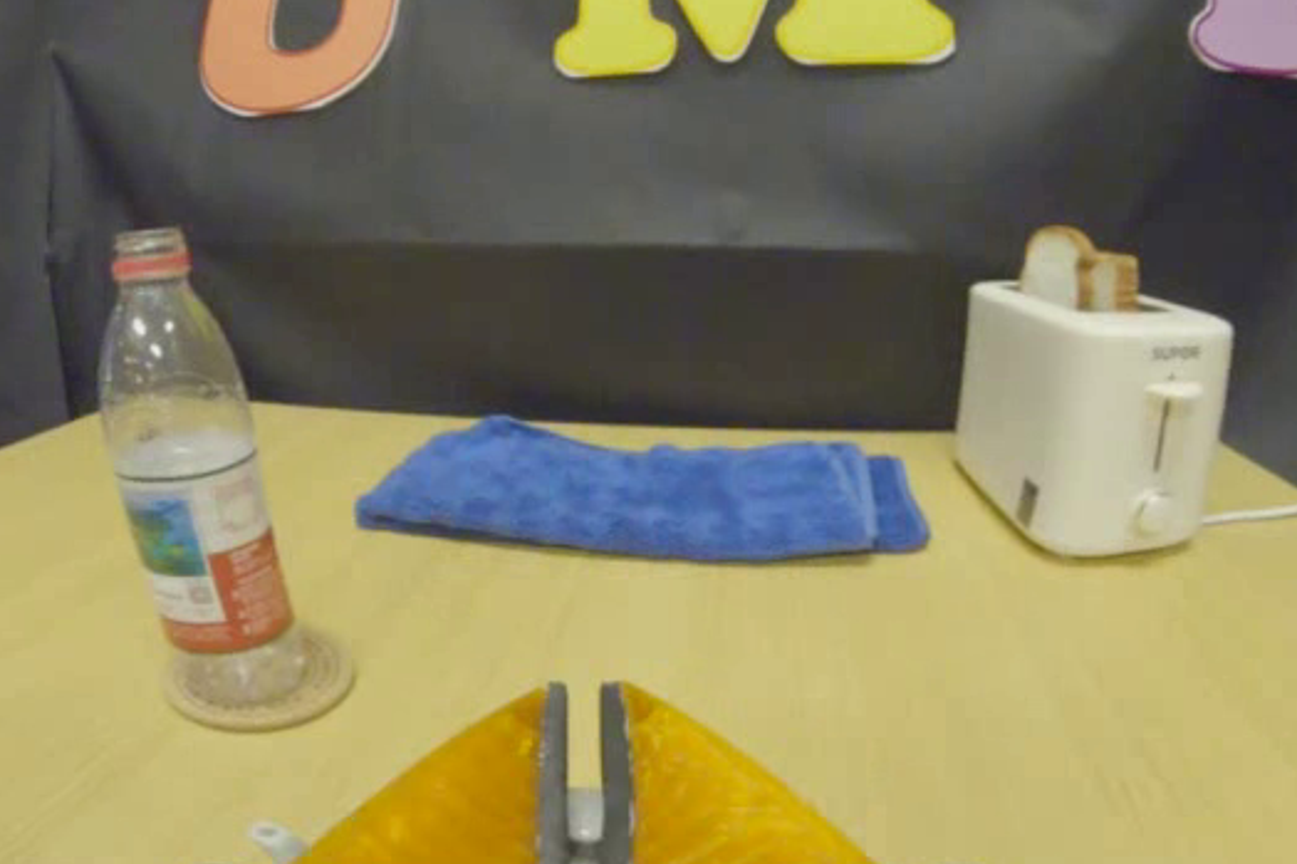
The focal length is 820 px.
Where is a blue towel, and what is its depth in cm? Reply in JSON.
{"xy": [716, 503], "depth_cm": 52.3}
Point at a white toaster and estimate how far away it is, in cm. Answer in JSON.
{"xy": [1090, 417], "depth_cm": 41.3}
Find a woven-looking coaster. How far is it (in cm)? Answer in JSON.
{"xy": [330, 677], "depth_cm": 34.7}
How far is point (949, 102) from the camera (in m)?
0.605
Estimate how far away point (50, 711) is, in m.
0.296
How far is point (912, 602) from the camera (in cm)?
41.1
